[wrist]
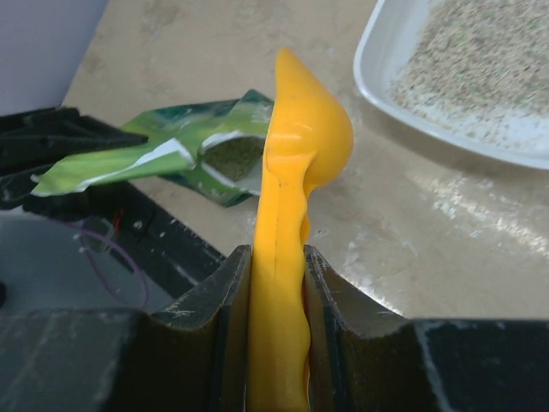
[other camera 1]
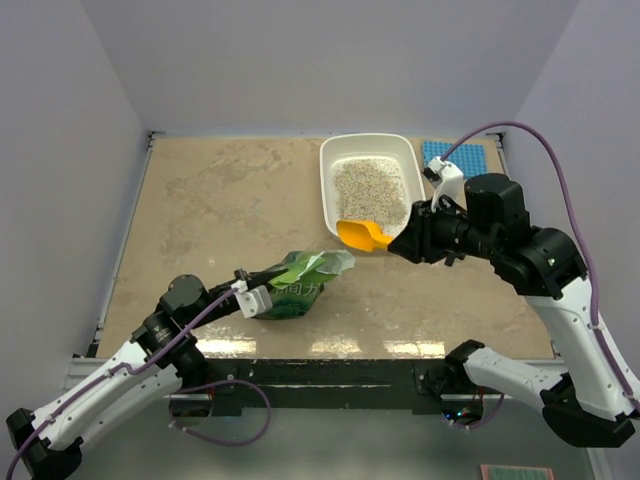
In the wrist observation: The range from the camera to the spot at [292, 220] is 0.139 metres.
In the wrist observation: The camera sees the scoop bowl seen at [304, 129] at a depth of 0.164 metres.
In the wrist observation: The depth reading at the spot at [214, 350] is 0.062 metres.
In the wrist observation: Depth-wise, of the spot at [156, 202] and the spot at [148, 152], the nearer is the spot at [148, 152].
